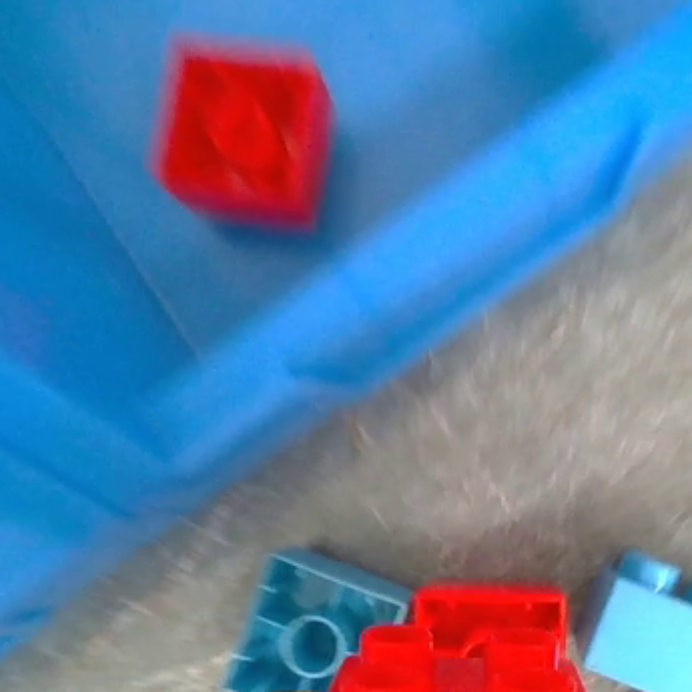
Before I pick it up, is the lone red brick located at 243,133 wider than 80 mm?
No.
So how far away from us is the teal brick located at 297,646 in this picture?
170 mm.
Tell me the distance between the lone red brick located at 243,133 and the teal brick located at 297,646.
113 mm.
